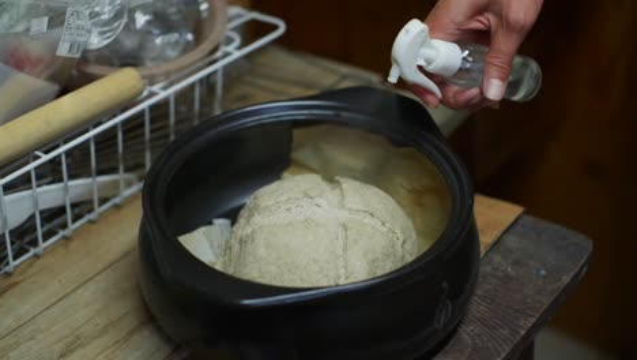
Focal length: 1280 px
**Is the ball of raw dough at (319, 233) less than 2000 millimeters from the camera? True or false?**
true

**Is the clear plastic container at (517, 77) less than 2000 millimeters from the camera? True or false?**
true

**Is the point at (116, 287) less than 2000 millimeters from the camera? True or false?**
true

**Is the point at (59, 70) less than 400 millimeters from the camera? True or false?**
false

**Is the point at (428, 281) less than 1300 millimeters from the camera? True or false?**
true

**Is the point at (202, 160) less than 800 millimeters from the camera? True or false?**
false

